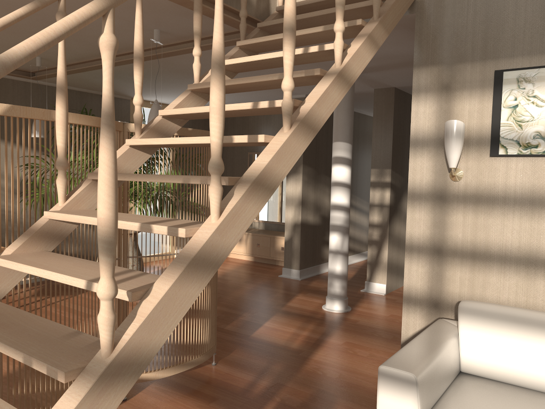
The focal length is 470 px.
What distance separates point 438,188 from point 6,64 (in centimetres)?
250

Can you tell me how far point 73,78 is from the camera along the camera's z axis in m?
5.35

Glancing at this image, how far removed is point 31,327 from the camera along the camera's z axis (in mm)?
1558

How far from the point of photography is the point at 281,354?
361 centimetres

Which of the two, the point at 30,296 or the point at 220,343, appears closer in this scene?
the point at 30,296

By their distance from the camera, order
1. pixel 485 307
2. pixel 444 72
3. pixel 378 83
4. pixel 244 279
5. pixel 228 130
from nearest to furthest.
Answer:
pixel 485 307 < pixel 444 72 < pixel 378 83 < pixel 244 279 < pixel 228 130

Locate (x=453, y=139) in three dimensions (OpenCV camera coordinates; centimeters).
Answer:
(104, -37, 271)

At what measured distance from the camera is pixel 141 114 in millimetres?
2438

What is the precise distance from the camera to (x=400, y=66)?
4.37m

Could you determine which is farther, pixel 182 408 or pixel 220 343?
pixel 220 343

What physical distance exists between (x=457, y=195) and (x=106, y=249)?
7.38 feet

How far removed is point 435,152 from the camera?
9.58 feet

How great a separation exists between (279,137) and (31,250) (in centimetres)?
115

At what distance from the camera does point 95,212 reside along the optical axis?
2026 mm

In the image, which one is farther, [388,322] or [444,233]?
[388,322]

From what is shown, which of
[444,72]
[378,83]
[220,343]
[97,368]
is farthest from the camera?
[378,83]

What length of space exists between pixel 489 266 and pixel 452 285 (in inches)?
9.9

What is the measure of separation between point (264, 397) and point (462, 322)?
1.27m

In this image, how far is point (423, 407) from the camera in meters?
1.94

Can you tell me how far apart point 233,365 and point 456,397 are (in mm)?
1701

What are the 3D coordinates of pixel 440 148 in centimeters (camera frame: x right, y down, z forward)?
(104, -35, 290)

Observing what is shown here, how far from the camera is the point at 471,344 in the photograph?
2.37 meters

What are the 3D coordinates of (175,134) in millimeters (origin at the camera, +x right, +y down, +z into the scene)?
(-585, -424, 2859)
